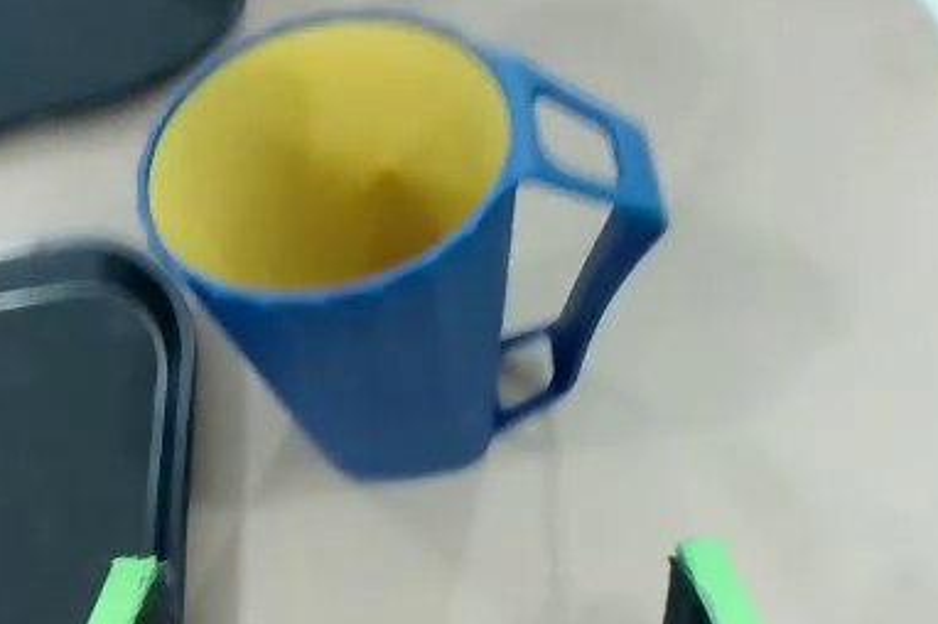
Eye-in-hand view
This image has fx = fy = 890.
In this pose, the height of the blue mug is 0.116 m.
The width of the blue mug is 0.085 m.
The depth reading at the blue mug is 0.235 m.
